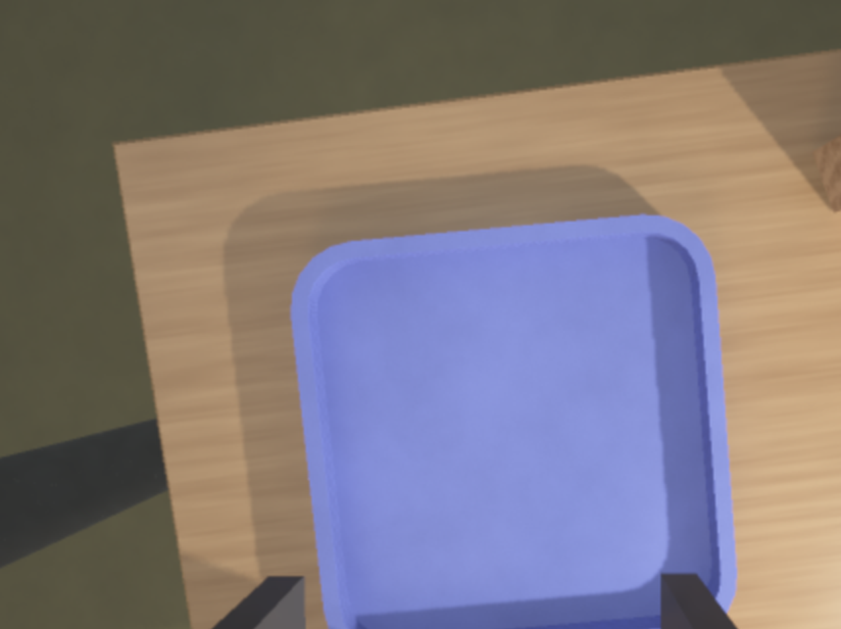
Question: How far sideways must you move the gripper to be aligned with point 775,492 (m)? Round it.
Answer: 0.13 m to the right

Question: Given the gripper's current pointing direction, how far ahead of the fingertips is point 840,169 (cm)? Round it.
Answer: Approx. 13 cm

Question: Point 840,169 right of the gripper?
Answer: Yes

